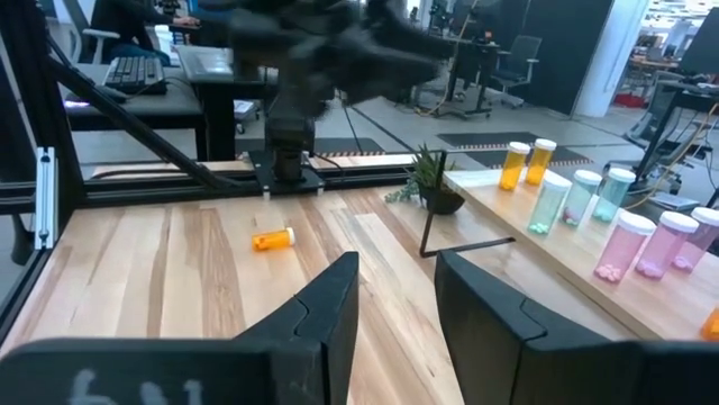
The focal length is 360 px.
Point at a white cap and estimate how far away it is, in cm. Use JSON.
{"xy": [640, 225], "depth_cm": 30.5}
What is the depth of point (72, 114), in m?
0.872
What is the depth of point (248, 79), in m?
0.393
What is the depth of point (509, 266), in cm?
60.1
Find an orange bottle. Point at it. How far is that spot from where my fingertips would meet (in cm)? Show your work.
Where the fingertips would meet: pixel (398, 266), depth: about 10.9 cm
Orange bottle: pixel (278, 240), depth: about 56.6 cm
Ahead = object depth - fingertip depth = 56.6 - 10.9 = 45.7 cm
Right of the fingertips: about -14.4 cm
Down from the fingertips: about 3.7 cm
Straight-line distance = sqrt(ahead^2 + right^2 + down^2) = sqrt(45.7^2 + (-14.4)^2 + 3.7^2) = 48.1 cm
